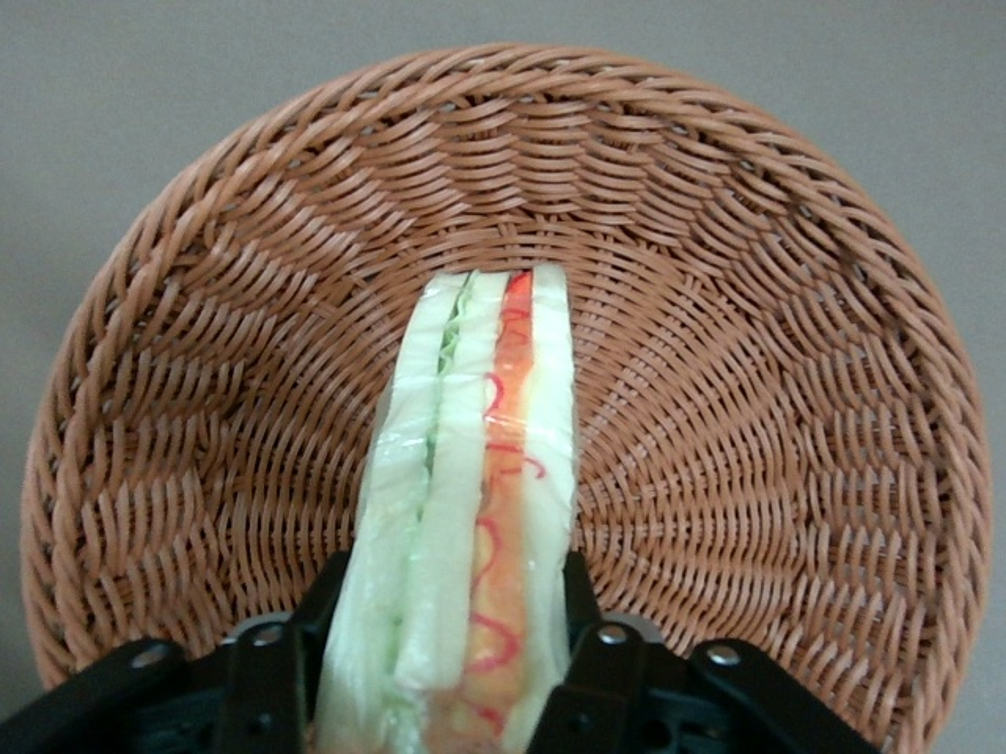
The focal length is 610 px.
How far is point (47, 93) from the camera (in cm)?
21.6
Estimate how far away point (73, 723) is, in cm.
9.1
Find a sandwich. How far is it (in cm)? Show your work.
Pixel: (472, 472)
Endpoints: (359, 506), (574, 514)
Size in the image = √((574 − 359)² + (514 − 506)²) = 215 px
Real size ≈ 5.0 cm
Depth = focal length × real size ÷ size in the image = 610 × 5.0 ÷ 215 = 14.2 cm
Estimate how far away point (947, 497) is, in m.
0.194
